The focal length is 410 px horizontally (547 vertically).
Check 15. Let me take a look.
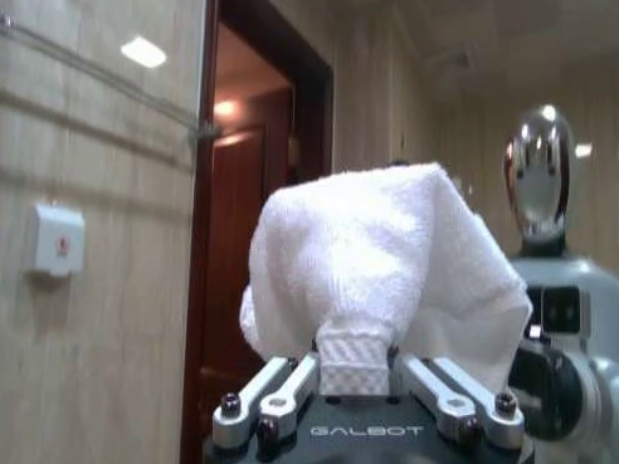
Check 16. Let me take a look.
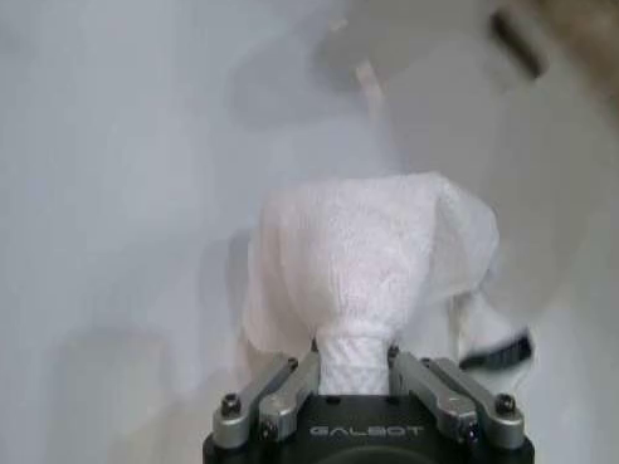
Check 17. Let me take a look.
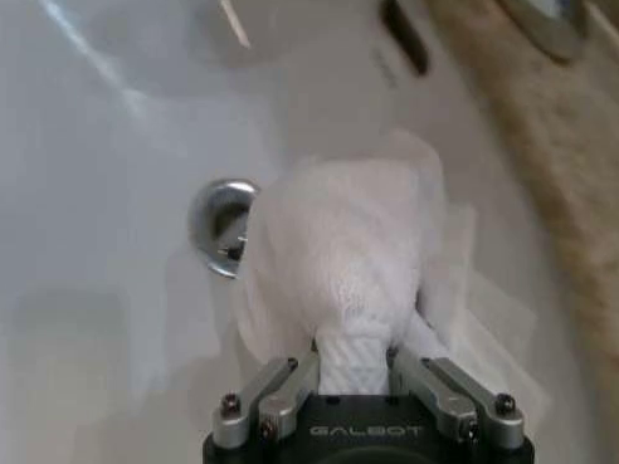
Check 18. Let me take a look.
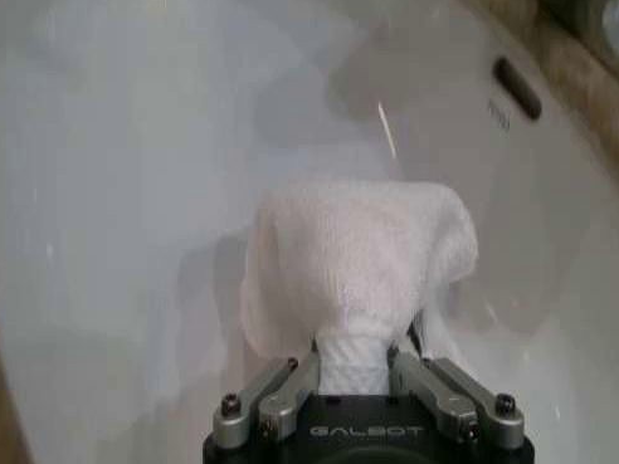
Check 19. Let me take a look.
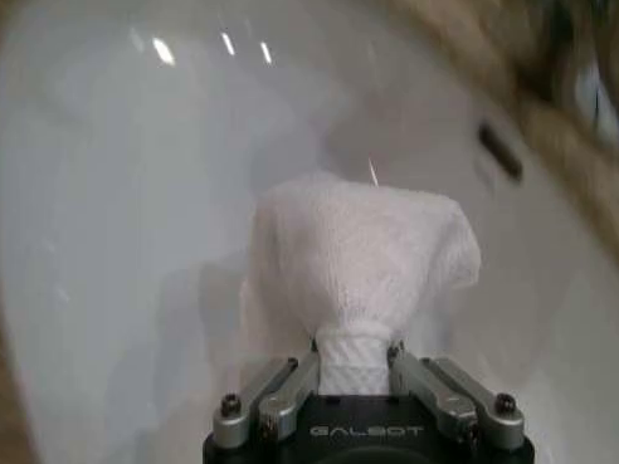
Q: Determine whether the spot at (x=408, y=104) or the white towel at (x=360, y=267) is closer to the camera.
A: white towel at (x=360, y=267)
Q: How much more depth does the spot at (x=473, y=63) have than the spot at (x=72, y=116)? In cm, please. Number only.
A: 4.4
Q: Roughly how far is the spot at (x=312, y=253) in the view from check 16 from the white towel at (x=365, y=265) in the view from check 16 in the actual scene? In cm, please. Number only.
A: 2.5
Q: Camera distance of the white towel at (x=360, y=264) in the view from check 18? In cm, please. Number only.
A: 17.9
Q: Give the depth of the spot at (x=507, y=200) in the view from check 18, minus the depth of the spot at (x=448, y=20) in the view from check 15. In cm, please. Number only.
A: -172.7
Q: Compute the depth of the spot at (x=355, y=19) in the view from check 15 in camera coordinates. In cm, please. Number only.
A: 199.1
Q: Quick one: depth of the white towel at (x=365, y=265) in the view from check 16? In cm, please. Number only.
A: 17.9
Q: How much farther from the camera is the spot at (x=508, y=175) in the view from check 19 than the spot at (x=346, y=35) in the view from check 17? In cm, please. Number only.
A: 5.3
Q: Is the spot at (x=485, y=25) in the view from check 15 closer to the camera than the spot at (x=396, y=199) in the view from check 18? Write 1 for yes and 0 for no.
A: 0
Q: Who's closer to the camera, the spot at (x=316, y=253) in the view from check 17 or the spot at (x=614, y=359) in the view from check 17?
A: spot at (x=614, y=359) in the view from check 17
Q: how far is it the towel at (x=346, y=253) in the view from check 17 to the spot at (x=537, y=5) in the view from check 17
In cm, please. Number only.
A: 13.0
